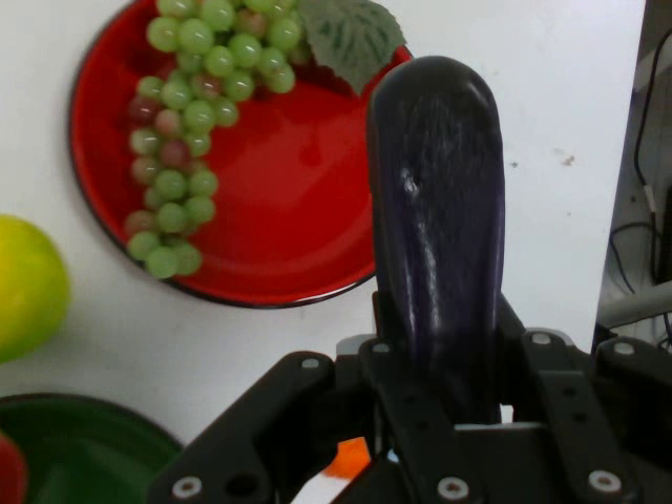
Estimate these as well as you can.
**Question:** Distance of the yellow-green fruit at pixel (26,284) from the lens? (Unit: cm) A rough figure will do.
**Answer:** 31 cm

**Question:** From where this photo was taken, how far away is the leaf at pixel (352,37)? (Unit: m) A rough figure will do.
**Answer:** 0.43 m

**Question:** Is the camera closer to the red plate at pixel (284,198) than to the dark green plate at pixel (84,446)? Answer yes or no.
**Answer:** No

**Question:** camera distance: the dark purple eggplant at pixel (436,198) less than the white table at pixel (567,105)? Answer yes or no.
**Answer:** Yes

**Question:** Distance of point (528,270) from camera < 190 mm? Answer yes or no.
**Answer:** No

